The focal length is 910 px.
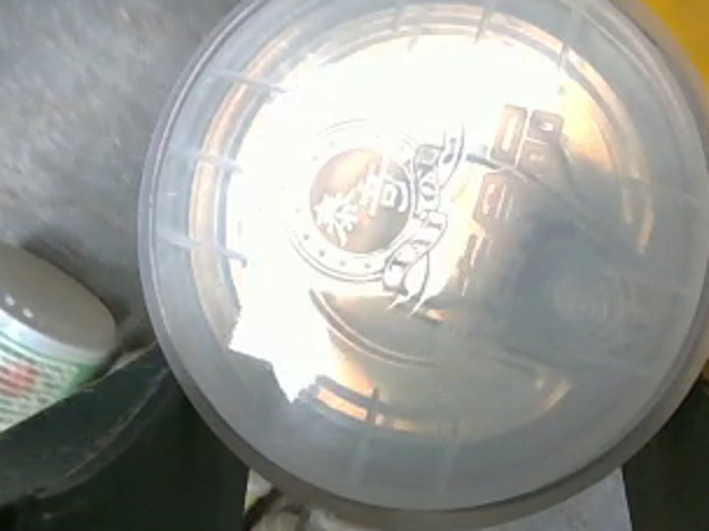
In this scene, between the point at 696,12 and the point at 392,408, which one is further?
the point at 696,12

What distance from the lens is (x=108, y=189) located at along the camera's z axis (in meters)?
0.39

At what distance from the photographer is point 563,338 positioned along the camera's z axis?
0.10 meters

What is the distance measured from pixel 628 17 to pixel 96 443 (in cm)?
7.7

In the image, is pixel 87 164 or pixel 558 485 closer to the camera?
pixel 558 485

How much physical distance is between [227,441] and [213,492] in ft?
0.05

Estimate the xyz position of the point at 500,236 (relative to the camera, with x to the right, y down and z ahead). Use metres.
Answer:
(0.016, -0.003, 0.099)

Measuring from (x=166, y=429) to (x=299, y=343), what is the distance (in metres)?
0.02

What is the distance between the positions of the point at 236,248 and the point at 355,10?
1.30 inches

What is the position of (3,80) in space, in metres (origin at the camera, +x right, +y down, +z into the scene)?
(-0.144, -0.077, 0.388)

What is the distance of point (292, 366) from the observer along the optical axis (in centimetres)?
10.0

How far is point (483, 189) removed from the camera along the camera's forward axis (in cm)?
10.0

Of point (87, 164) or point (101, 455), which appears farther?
point (87, 164)

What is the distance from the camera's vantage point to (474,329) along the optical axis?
0.10 metres

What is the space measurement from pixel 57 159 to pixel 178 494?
1.040 ft

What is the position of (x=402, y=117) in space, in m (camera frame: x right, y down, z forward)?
(0.006, -0.017, 0.104)

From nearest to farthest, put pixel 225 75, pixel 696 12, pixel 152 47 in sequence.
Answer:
1. pixel 225 75
2. pixel 696 12
3. pixel 152 47

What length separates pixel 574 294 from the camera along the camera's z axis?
9.9cm

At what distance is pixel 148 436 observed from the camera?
93 millimetres

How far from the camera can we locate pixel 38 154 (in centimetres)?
39.2

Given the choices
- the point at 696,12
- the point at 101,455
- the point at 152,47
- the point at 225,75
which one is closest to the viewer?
the point at 101,455

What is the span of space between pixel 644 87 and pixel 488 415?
0.04m

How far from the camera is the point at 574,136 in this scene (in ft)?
0.34
